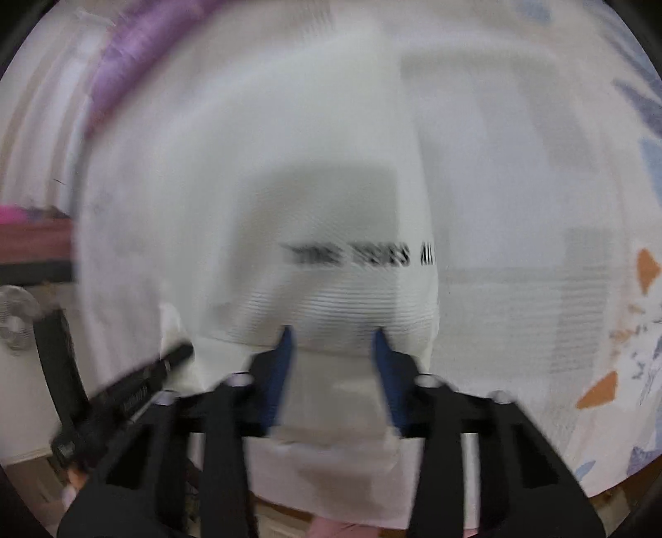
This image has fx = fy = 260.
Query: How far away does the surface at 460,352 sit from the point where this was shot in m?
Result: 0.148 meters
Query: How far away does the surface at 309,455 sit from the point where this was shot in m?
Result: 0.187 meters
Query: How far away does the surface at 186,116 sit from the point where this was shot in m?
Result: 0.261 meters
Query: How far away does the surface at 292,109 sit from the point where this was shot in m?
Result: 0.185 meters
